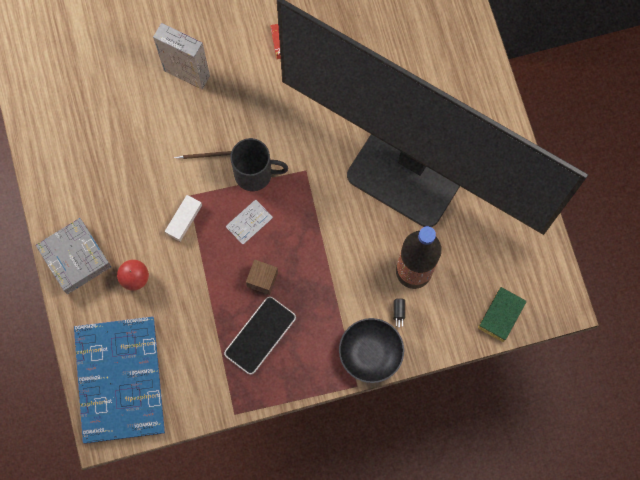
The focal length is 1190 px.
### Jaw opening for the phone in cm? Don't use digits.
seven centimetres

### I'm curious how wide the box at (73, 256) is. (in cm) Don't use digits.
ten centimetres

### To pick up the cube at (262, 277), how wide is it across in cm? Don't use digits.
five centimetres

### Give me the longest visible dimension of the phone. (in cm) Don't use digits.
fifteen centimetres

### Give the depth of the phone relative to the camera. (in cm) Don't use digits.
two hundred forty-two centimetres

